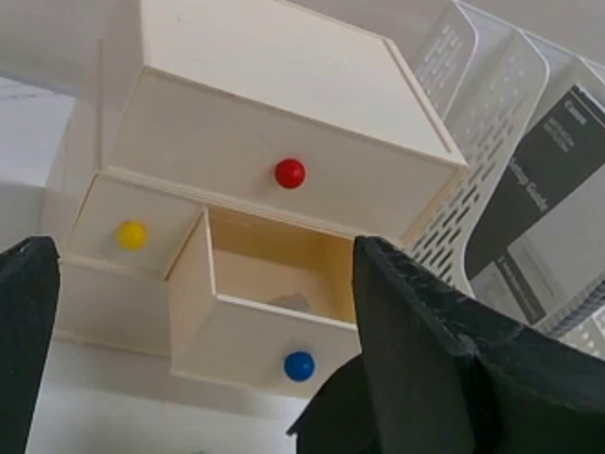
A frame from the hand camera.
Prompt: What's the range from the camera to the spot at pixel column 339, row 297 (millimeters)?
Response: That's 563 mm.

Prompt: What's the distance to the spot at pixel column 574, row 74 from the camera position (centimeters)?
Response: It's roughly 72.5 cm from the lens.

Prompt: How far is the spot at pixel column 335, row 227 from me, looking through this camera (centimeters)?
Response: Roughly 49.7 cm from the viewpoint.

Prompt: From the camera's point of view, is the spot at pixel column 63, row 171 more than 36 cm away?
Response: yes

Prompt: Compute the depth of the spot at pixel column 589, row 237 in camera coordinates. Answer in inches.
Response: Looks like 25.6 in.

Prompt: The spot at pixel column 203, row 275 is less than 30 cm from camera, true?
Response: no

